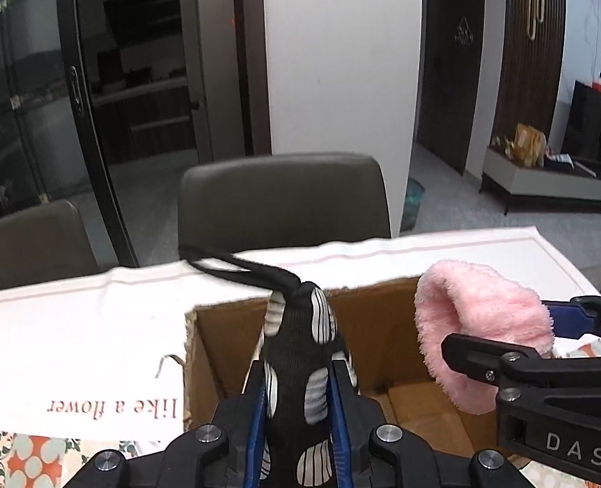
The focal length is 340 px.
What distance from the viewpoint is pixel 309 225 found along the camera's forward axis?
0.587 metres

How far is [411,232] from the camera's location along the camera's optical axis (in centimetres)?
190.6

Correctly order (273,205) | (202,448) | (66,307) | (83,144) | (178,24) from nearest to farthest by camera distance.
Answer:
(202,448)
(66,307)
(273,205)
(83,144)
(178,24)

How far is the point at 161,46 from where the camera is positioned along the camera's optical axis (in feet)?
9.025

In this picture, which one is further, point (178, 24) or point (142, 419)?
point (178, 24)

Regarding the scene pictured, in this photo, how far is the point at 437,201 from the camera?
2252 mm

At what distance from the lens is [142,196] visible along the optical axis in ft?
7.877

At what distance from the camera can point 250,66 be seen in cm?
107.7

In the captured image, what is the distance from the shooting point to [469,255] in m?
0.516

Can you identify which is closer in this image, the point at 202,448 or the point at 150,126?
the point at 202,448

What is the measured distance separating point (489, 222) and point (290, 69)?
5.443 feet

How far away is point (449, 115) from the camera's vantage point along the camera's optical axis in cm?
271.3

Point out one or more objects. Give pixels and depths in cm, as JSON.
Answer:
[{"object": "black patterned mitt", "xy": [300, 406], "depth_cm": 9.2}, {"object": "open cardboard box", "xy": [215, 351], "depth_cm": 23.8}, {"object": "counter", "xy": [29, 329], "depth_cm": 38.9}]

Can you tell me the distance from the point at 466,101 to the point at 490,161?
0.634 meters

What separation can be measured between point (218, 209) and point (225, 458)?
0.521m

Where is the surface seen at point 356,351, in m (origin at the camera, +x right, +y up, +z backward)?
(0.047, -0.089, -0.268)

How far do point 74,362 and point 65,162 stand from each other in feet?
4.166

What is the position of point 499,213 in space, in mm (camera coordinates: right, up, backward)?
(1439, 263, -2141)
